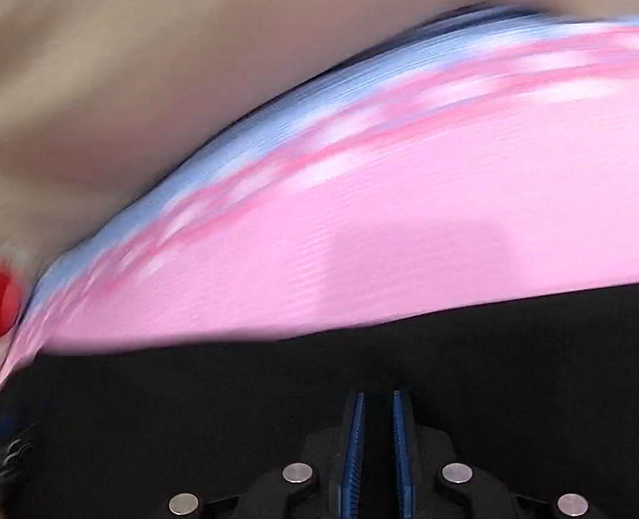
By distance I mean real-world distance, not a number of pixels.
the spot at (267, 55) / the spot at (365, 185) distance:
27 centimetres
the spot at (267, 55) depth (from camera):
37 centimetres
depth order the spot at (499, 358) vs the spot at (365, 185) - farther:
The spot at (365, 185)
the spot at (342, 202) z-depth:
20 centimetres
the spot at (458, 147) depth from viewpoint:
18 centimetres
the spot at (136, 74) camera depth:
35 centimetres
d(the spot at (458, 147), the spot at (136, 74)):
36 centimetres
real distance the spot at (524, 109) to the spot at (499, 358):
15 centimetres
